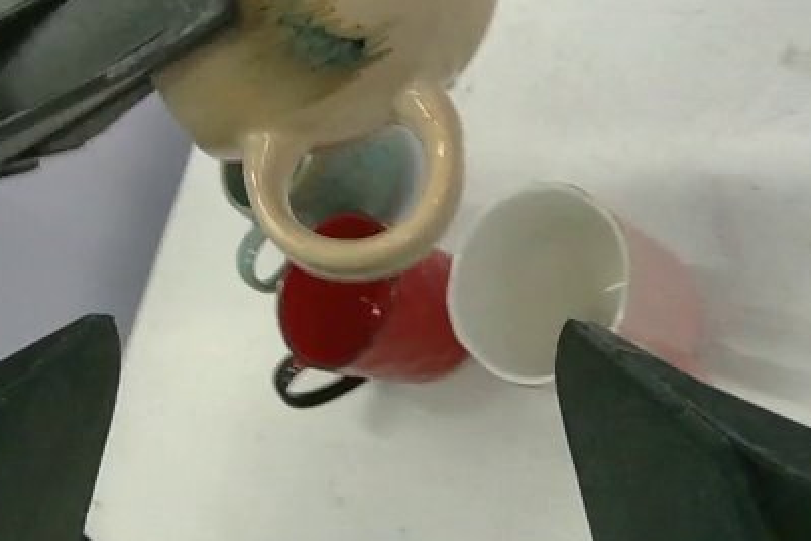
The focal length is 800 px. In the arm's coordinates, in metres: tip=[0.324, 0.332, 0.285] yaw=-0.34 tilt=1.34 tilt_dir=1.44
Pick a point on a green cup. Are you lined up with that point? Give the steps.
Green cup: pixel (368, 176)
Going straight down, the gripper lands at: (782, 461)
Gap right in the picture ≈ -0.195 m
Gap up in the picture ≈ 0.185 m
Picture right, in the arm's axes = (cos(yaw), sin(yaw)) = (cos(-0.34), sin(-0.34)) = (0.943, -0.333)
Picture up, in the arm's axes = (-sin(yaw), cos(yaw)) = (0.333, 0.943)
Move = gap right * picture right + gap up * picture up = -0.195 * (0.943, -0.333) + 0.185 * (0.333, 0.943) = (-0.122, 0.239) m
Target = tip + move = (0.324, 0.332) + (-0.122, 0.239) = (0.202, 0.571) m
Distance to move = sqrt((-0.122)^2 + 0.239^2) = 0.268 m
Lined up (within 0.02 m)? 0.268 >= 0.02, so no
